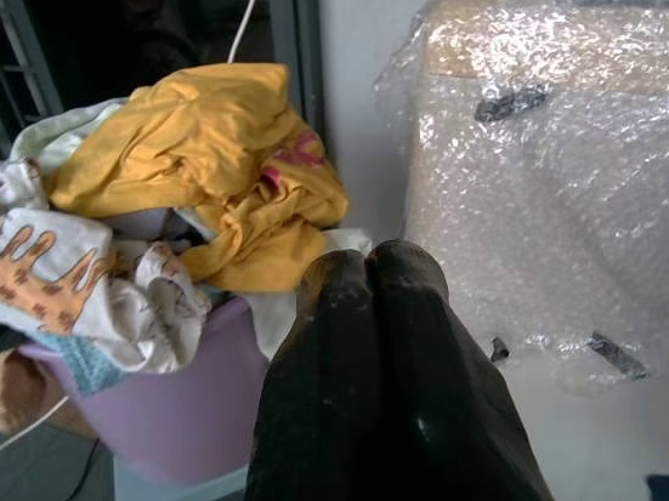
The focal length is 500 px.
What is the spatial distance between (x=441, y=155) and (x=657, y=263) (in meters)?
0.168

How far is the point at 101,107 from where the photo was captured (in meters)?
0.483

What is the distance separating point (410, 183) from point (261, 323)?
18.8 centimetres

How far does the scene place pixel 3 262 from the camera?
1.167 ft

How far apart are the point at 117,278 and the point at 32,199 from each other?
11.0cm

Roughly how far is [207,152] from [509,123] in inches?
8.75

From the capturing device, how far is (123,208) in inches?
15.40

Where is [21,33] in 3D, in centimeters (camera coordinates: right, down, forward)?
(-59.8, -41.5, 93.7)

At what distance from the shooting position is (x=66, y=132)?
47.9cm

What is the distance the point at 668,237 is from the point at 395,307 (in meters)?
0.338

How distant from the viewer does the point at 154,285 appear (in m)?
0.369

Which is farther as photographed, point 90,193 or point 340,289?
point 90,193

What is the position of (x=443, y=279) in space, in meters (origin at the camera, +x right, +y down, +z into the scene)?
(0.020, 0.005, 0.093)

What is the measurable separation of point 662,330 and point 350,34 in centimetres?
60.0

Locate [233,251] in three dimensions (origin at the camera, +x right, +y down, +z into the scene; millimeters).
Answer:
(-79, 1, 391)

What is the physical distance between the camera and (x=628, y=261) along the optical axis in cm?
34.7

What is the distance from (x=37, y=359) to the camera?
396 millimetres

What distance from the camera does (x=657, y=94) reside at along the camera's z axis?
0.984 ft

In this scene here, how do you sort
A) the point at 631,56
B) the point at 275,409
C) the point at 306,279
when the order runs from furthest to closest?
1. the point at 631,56
2. the point at 306,279
3. the point at 275,409

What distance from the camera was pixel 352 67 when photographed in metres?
0.785

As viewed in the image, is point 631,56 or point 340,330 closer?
point 340,330

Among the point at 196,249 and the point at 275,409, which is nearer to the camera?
the point at 275,409

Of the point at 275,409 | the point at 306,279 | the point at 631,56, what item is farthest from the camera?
the point at 631,56
